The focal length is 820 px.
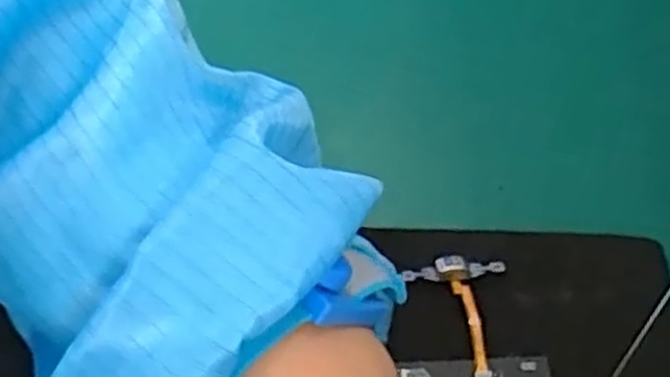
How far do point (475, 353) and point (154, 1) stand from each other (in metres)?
0.151

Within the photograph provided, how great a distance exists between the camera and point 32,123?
24.5 cm

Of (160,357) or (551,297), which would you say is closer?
(160,357)

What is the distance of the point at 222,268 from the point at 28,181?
73 millimetres

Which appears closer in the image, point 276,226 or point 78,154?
point 276,226

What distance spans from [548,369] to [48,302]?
15.3 cm

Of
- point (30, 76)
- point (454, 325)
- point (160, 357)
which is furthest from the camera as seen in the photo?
point (454, 325)

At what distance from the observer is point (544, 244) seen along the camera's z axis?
295mm

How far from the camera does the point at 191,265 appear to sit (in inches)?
7.53

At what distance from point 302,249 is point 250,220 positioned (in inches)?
0.56

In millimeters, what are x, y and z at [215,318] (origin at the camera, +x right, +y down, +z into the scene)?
(-27, 29, 186)

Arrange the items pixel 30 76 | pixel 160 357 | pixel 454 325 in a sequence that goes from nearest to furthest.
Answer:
1. pixel 160 357
2. pixel 30 76
3. pixel 454 325

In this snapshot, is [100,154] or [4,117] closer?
[100,154]

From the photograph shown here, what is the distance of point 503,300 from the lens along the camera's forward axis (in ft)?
0.911

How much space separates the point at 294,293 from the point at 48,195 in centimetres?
8.0

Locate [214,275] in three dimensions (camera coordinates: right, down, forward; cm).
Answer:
(-2.8, 2.0, 19.0)

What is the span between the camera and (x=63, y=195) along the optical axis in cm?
22.3

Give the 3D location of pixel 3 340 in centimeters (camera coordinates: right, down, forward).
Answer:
(-10.9, 5.0, 26.9)

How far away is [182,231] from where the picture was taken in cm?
19.4

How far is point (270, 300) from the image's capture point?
0.188 m

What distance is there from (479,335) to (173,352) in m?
0.120

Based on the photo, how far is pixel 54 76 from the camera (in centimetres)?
24.8

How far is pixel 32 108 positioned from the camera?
0.811 feet
